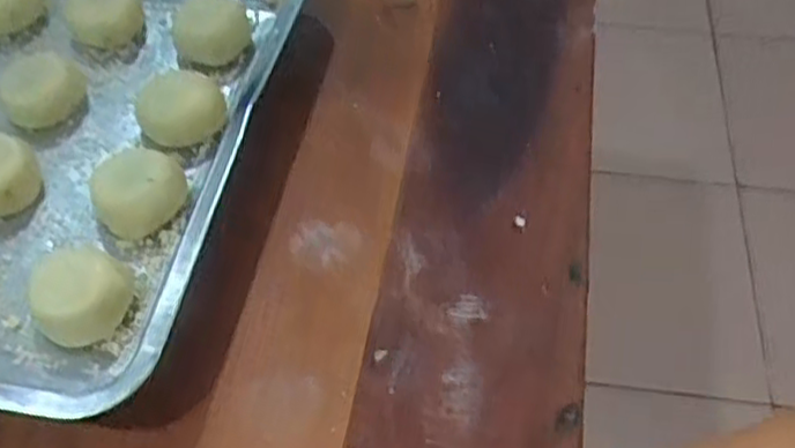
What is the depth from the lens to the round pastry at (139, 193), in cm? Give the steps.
Edges: (89, 191), (188, 191)
Actual size across the line of sight ≈ 5.9 cm
Size in the image = 188 − 89 = 99 px
Focal length ≈ 830 px
Distance = focal length × actual size ÷ size in the image = 830 × 5.9 ÷ 99 = 49.5 cm
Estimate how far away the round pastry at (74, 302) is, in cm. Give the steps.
Edges: (27, 296), (133, 296)
Actual size across the line of sight ≈ 5.8 cm
Size in the image = 133 − 27 = 106 px
Distance = focal length × actual size ÷ size in the image = 830 × 5.8 ÷ 106 = 45.4 cm
